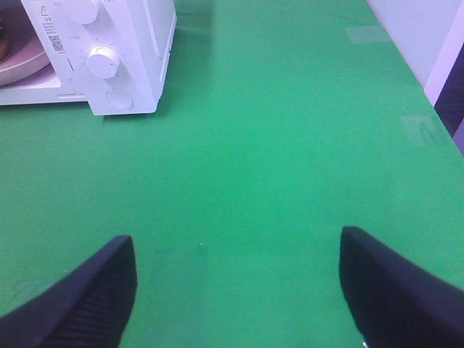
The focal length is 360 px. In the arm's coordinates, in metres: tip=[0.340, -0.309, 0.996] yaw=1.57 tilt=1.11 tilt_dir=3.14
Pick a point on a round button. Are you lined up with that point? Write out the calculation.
Round button: at (104, 61)
Where the gripper would land, going straight down: below the image
Offset right in the image ≈ -0.148 m
Offset up in the image ≈ 0.329 m
Image right, in the arm's axes = (cos(yaw), sin(yaw)) = (cos(1.57), sin(1.57)) = (0.001, 1.000)
Image up, in the arm's axes = (-sin(yaw), cos(yaw)) = (-1.000, 0.001)
Move = offset right × image right + offset up × image up = -0.148 × (0.001, 1.000) + 0.329 × (-1.000, 0.001) = (-0.329, -0.148) m
New position = tip + move = (0.340, -0.309) + (-0.329, -0.148) = (0.011, -0.457) m
Length of the move = √((-0.329)² + (-0.148)²) = 0.361 m
Lined up (within 0.02 m)? 0.361 ≥ 0.02, so no
